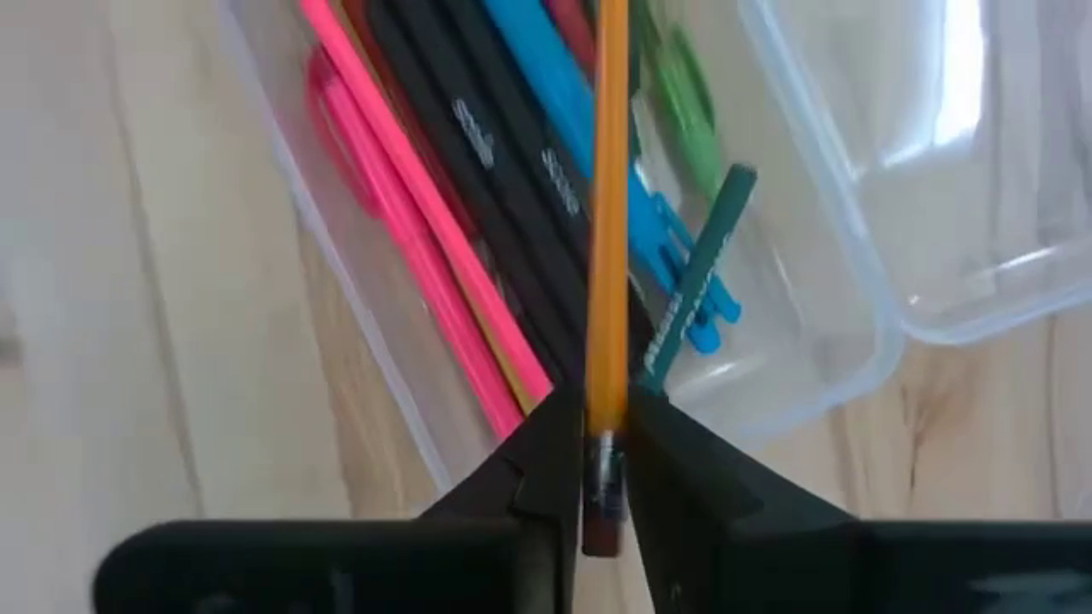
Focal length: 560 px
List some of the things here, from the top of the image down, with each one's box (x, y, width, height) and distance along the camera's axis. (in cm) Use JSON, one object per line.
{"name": "blue pen", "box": [481, 0, 260, 353], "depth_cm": 15.9}
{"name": "clear plastic container", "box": [739, 0, 353, 343], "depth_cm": 18.0}
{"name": "clear plastic container", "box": [224, 0, 679, 489], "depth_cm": 17.9}
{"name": "pink pen", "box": [300, 0, 251, 401], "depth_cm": 15.5}
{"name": "green pen", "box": [631, 0, 92, 201], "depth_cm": 16.8}
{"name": "black pen", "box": [365, 0, 219, 382], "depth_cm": 15.5}
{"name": "red pen", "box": [341, 0, 137, 239], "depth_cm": 15.6}
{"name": "black pen", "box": [379, 0, 208, 333], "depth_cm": 15.1}
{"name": "pink pen", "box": [309, 48, 213, 392], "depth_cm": 15.9}
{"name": "green pen", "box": [640, 164, 118, 230], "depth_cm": 15.5}

